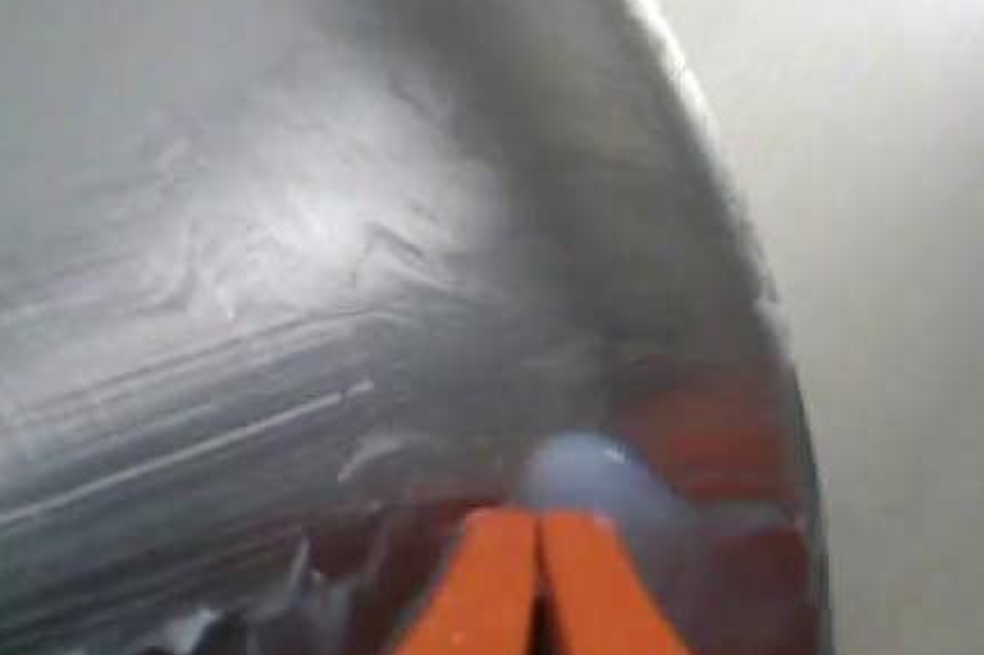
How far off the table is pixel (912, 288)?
Its height is 0.0 cm.

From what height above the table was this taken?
It's 12.3 cm up.

